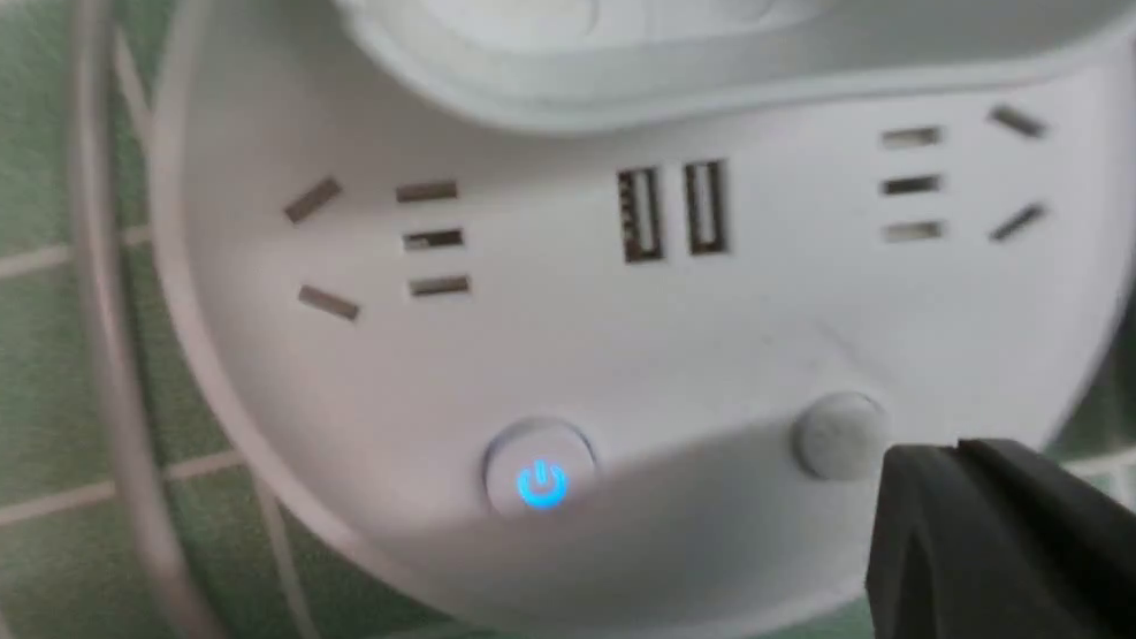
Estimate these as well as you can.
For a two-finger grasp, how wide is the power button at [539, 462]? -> 1.4 cm
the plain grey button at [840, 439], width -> 1.3 cm
